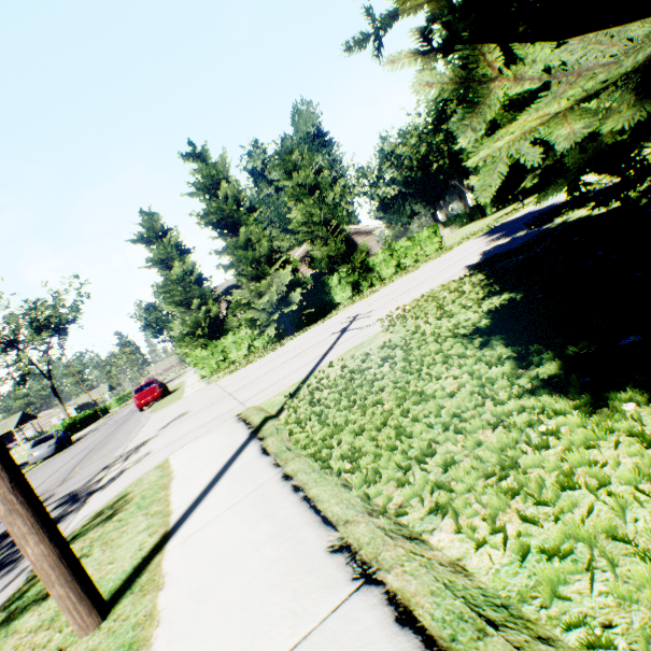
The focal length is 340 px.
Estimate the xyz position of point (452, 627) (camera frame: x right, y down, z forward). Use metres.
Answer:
(0.47, 1.13, 1.27)

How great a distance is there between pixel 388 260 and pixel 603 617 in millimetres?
27207

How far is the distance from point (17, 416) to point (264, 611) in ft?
277

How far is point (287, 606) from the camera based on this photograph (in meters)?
1.73

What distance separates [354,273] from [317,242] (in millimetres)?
3562

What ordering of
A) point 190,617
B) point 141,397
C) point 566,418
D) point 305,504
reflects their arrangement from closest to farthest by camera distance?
point 190,617 → point 566,418 → point 305,504 → point 141,397

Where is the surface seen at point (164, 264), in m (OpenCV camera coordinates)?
(-11.35, -4.28, 24.09)

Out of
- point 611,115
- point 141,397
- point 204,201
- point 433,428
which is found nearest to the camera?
point 611,115

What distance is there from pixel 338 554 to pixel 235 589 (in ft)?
2.31

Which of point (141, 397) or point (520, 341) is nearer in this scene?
point (520, 341)

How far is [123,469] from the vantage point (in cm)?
732

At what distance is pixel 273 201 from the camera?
7025 cm

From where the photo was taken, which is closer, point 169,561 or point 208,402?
point 169,561

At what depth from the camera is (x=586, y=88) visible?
1044 millimetres

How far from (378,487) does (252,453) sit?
7.26ft

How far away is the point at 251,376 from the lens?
12.1 meters

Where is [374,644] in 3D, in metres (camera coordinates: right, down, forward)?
(0.20, 1.27, 1.35)

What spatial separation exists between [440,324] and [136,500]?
5.24 m

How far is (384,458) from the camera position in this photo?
2694 mm

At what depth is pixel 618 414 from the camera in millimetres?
1961

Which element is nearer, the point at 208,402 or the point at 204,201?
the point at 208,402

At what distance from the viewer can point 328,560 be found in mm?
1901

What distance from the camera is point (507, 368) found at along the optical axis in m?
3.16
